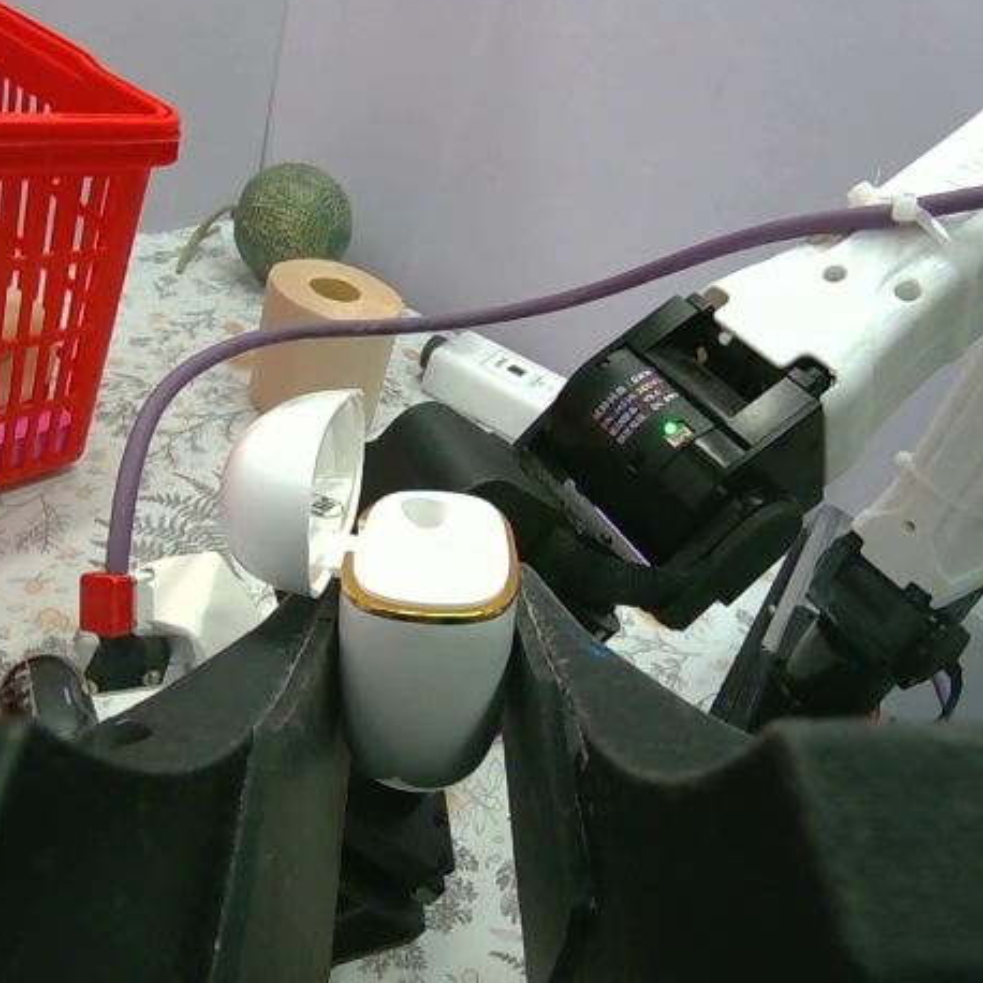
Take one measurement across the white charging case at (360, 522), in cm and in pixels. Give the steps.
Physical span ≈ 5.4 cm
Edges: (289, 401), (490, 741)
Apparent span = √((490 - 289)² + (741 - 401)²) = 395 px
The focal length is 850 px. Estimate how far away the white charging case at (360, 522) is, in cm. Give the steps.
Distance from the camera = focal length × physical span / apparent span = 850 × 5.4 / 395 = 11.6 cm
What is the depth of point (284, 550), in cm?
11.0
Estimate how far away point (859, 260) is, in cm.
26.7
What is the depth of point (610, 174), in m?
0.802
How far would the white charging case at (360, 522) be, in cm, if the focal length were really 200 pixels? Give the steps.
Distance from the camera = focal length × physical span / apparent span = 200 × 5.4 / 395 = 2.7 cm
